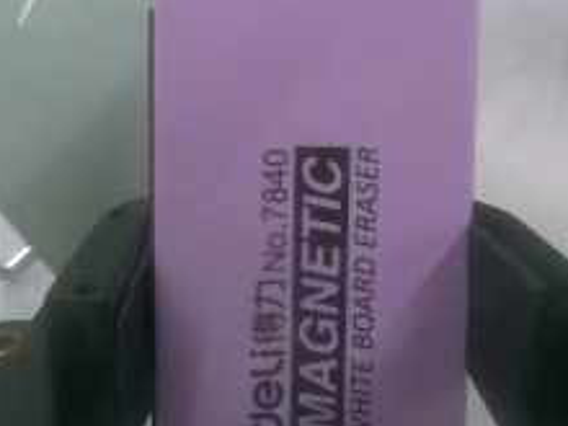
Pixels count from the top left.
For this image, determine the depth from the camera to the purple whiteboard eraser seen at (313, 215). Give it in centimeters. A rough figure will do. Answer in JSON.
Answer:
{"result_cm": 8}
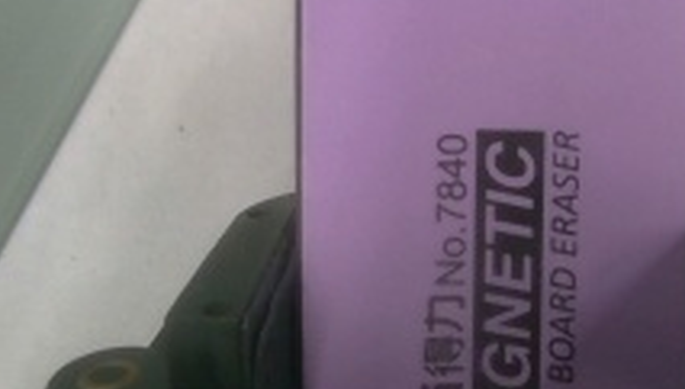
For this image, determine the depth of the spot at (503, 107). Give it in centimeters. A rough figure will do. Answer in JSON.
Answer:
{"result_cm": 8}
